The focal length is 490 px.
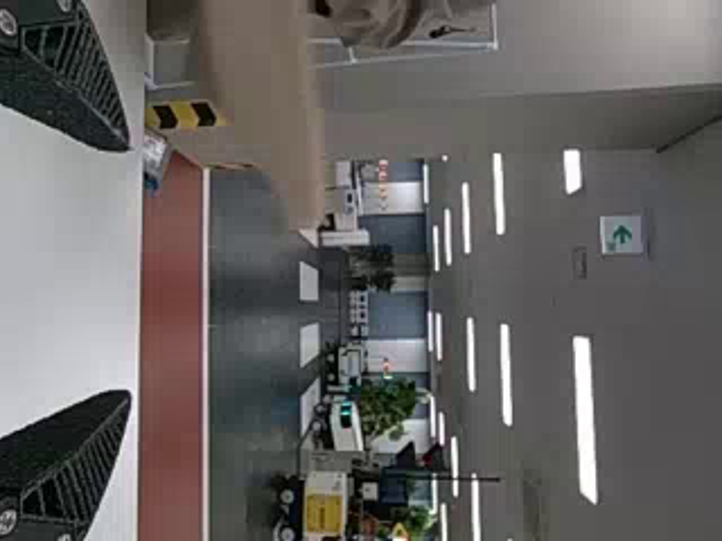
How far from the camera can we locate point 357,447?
6797 mm

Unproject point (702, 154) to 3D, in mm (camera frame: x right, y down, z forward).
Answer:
(1664, -570, 2511)

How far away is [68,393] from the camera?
441 millimetres

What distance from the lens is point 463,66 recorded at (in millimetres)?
2137

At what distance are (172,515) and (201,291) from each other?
1293 mm

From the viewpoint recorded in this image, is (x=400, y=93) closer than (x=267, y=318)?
Yes

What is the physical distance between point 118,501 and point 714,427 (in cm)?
281.8

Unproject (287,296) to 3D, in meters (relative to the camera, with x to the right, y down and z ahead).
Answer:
(-0.889, 0.310, 5.830)

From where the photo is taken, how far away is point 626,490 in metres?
3.345

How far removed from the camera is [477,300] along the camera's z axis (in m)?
8.245

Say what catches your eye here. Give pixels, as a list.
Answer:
- towel (260,102)

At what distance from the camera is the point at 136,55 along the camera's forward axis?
582mm

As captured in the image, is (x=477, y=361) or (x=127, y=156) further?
(x=477, y=361)

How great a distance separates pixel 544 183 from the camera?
4.859 metres

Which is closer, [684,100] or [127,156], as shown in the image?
[127,156]

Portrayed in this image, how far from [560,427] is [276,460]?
9.101ft

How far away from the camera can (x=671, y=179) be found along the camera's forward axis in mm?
2782

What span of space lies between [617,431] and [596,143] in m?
1.976
